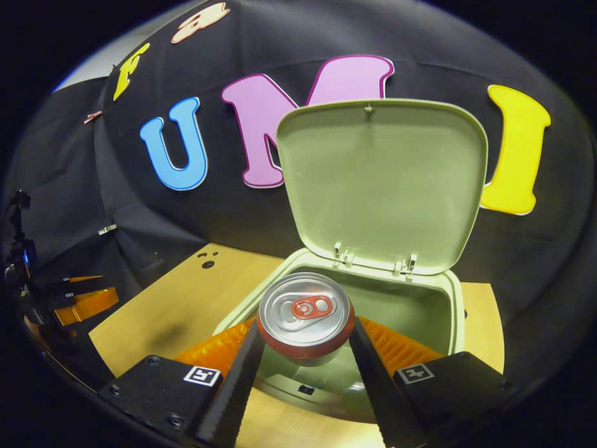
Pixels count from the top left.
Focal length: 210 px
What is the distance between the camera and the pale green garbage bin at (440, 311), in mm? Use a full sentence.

Measured from the camera, the pale green garbage bin at (440, 311) is 163 mm away.

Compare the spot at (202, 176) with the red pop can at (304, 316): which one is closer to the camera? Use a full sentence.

Of the spot at (202, 176) and the red pop can at (304, 316), the shallower in depth is the red pop can at (304, 316).

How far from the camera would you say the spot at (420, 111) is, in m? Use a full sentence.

The distance between the lens and the spot at (420, 111) is 0.114 m.

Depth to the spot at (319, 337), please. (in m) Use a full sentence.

Measured from the camera, the spot at (319, 337) is 0.104 m away.

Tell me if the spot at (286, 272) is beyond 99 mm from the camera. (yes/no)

Yes

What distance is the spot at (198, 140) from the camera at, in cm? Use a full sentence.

The z-distance from the camera to the spot at (198, 140) is 46.4 cm.

